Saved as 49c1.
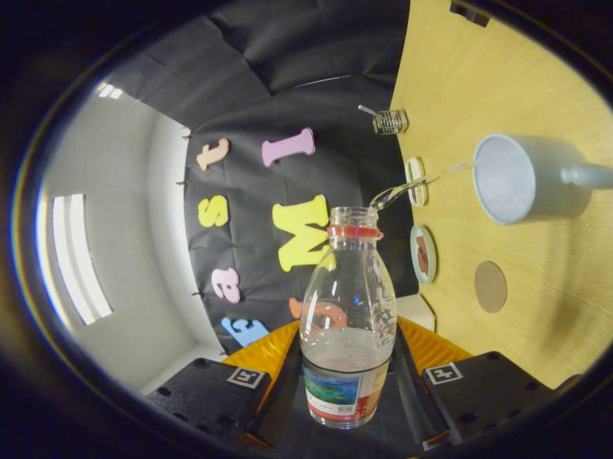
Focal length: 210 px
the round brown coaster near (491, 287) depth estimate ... 202 mm
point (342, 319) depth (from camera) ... 94 mm
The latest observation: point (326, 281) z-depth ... 105 mm
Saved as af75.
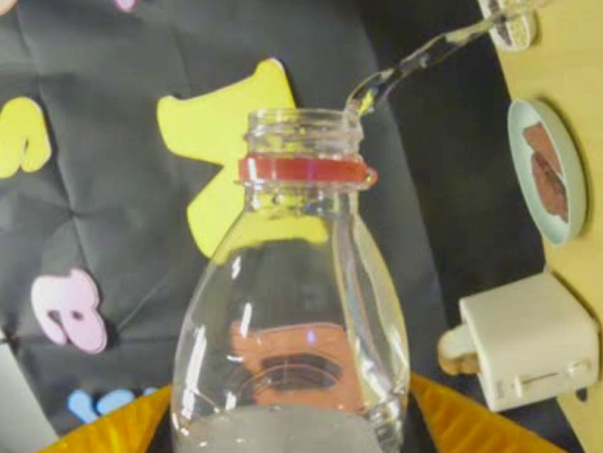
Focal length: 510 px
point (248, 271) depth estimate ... 109 mm
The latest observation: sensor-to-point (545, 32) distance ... 472 mm
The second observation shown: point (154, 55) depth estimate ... 901 mm
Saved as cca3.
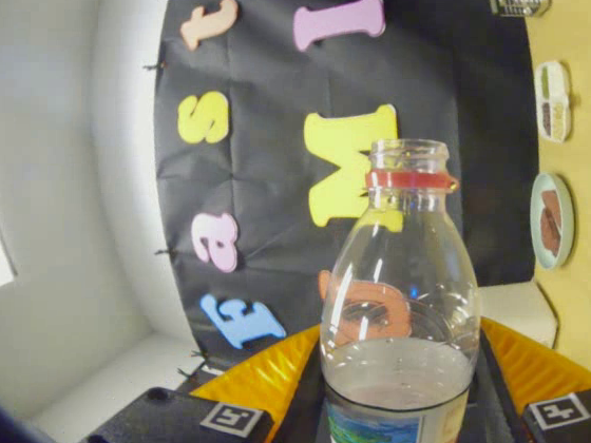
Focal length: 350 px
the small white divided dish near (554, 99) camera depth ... 437 mm
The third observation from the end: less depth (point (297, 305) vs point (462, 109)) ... point (462, 109)
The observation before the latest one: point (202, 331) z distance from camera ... 110 mm
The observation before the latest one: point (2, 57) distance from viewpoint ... 991 mm
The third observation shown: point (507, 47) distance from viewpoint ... 614 mm
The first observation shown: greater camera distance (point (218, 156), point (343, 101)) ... point (218, 156)
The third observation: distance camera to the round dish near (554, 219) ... 465 mm
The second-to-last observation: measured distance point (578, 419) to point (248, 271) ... 868 mm
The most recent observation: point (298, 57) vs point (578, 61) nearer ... point (578, 61)
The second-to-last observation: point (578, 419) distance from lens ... 726 mm
